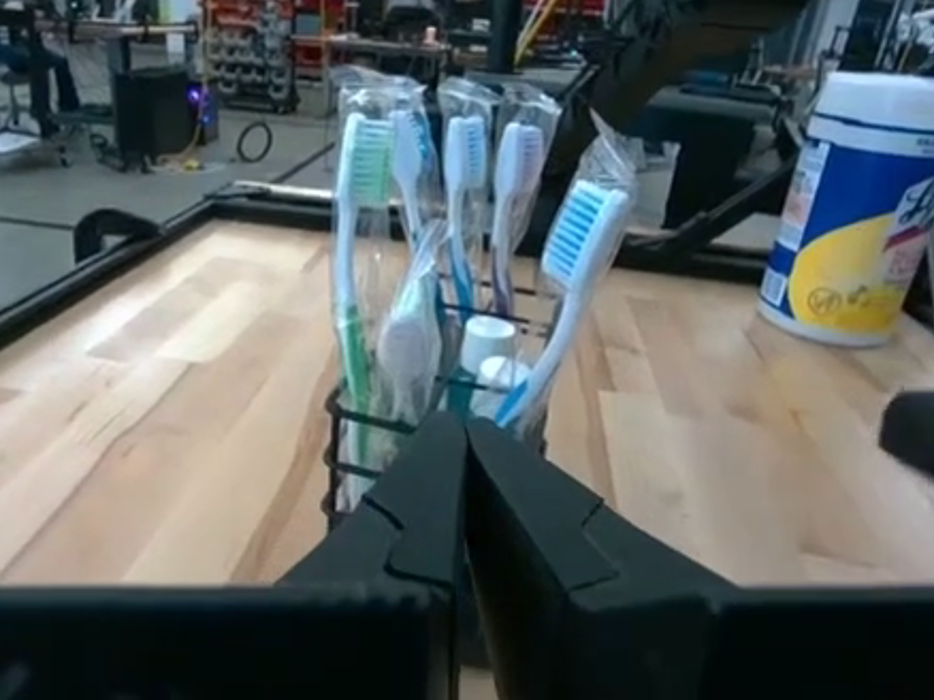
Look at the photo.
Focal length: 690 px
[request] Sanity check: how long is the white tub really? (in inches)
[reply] 8.4in
